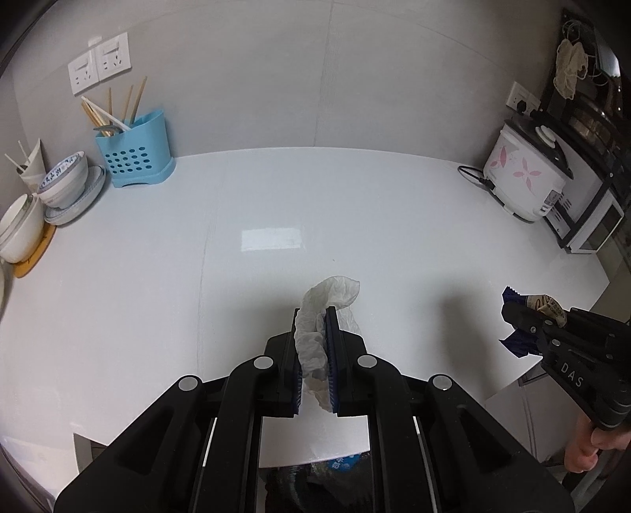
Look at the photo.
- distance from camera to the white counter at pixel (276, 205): 14.7 inches
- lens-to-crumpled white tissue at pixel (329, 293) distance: 5.0 inches
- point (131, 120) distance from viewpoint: 12.1 inches
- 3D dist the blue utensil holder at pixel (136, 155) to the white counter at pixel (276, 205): 11.7 inches
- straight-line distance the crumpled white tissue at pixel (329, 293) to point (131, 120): 19.1 inches
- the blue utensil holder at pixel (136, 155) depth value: 13.2 inches
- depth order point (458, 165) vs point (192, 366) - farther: point (458, 165)
